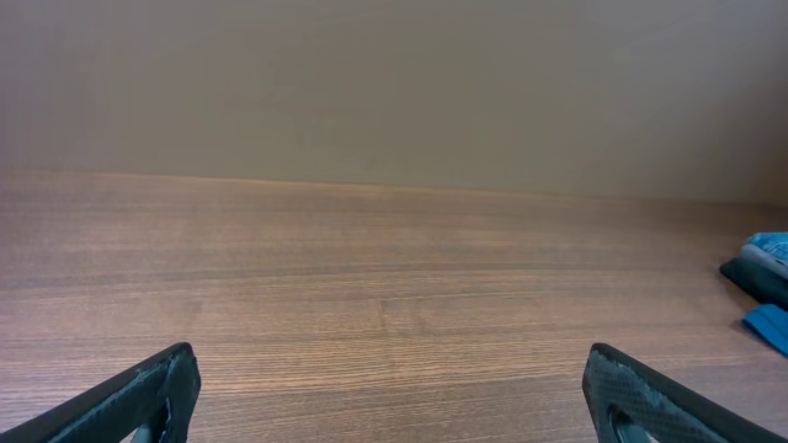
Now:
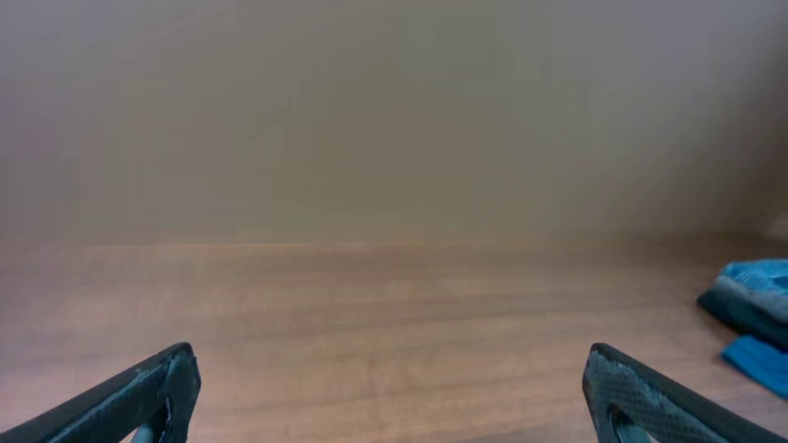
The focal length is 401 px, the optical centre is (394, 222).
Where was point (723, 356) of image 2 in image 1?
[743, 322]
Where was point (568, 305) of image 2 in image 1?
[586, 263]
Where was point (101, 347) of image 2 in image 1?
[114, 272]
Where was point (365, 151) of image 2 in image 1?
[386, 91]
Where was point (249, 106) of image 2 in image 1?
[266, 33]
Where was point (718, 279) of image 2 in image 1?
[744, 248]
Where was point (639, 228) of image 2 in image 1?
[664, 192]
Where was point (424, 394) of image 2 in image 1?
[436, 338]
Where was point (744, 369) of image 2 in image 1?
[764, 337]
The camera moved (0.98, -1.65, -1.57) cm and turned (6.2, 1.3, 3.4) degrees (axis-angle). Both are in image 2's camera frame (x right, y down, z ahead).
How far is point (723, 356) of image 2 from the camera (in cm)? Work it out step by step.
Match in image 1: (743, 322)
Lens distortion: small
Without the rotation = (743, 322) rotated by (-6.2, -1.3, -3.4) degrees = (744, 346)
Disparity in x = 744 − 723 = 21 px
Pixels from centre = 744 − 394 = 350 px
Depth = (focal length × move right − pixels from centre × move ahead) ÷ disparity = (401 × 0.98 − 350 × (-1.57)) ÷ 21 = (392.98 − (-549.5)) ÷ 21 = 942.48 ÷ 21 = 44.9 cm
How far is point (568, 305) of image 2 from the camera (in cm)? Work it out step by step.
Match in image 1: (586, 263)
Lens distortion: small
Without the rotation = (586, 263) rotated by (-6.2, -1.3, -3.4) degrees = (581, 295)
Disparity in x = 581 − 568 = 13 px
Pixels from centre = 581 − 394 = 187 px
Depth = (focal length × move right − pixels from centre × move ahead) ÷ disparity = (401 × 0.98 − 187 × (-1.57)) ÷ 13 = (392.98 − (-293.59)) ÷ 13 = 686.57 ÷ 13 = 52.8 cm
